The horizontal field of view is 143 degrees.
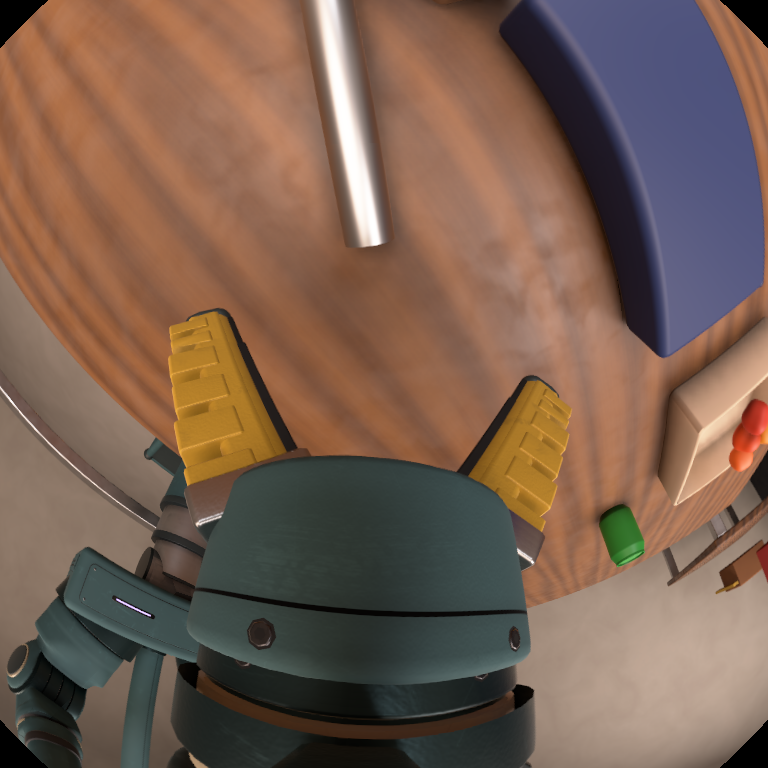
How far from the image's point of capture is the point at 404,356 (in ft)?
0.66

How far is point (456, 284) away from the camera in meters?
0.17

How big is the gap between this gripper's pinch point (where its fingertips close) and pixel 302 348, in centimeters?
9.8

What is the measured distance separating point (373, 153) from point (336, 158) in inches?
0.66

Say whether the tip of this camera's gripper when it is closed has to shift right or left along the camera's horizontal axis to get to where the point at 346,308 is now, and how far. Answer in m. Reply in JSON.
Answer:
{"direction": "left", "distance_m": 0.020}

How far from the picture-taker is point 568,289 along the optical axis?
168 millimetres

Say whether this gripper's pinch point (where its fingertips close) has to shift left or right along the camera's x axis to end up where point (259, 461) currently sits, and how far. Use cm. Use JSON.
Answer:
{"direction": "left", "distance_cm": 2.3}

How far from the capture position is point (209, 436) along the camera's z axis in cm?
5.9

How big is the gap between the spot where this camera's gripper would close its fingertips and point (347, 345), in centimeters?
8.5

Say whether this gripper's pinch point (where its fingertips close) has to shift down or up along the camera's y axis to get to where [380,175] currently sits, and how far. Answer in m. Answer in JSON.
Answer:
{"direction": "up", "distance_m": 0.091}

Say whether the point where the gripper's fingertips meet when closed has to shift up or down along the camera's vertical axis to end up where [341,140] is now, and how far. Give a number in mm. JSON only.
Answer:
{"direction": "up", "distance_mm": 102}

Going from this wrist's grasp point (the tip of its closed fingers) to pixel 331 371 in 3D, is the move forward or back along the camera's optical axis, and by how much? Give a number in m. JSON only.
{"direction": "forward", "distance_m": 0.092}

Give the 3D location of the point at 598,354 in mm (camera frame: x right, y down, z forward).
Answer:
(166, -23, 197)

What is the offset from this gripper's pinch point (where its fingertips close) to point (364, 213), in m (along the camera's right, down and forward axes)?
(-0.006, -0.073, 0.007)

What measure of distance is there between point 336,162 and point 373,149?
1.8 centimetres

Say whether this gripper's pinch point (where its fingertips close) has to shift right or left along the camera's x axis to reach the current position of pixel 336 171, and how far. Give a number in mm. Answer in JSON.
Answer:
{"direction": "left", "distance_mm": 19}

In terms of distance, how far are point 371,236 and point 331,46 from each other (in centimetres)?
9.9

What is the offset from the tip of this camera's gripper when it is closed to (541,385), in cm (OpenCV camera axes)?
(6.4, 0.5, -0.9)

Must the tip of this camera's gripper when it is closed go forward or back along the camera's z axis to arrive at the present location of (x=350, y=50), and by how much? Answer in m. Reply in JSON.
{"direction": "back", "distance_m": 0.042}

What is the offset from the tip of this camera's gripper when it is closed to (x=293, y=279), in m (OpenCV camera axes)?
(-0.051, -0.057, 0.052)
